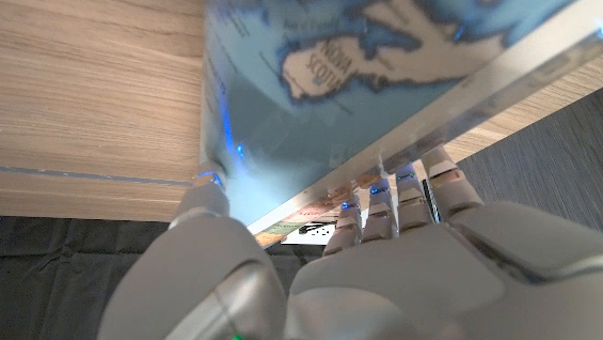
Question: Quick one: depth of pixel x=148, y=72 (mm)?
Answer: Approx. 187 millimetres.

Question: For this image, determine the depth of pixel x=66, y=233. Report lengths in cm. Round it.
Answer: Approx. 59 centimetres.

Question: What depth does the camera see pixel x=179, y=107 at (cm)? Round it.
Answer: Approx. 22 centimetres.

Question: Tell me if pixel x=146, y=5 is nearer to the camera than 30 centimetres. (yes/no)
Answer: Yes.

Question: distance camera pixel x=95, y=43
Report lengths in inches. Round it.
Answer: Approx. 6 inches.

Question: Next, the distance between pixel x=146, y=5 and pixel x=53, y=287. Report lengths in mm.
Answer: Approx. 730 millimetres.

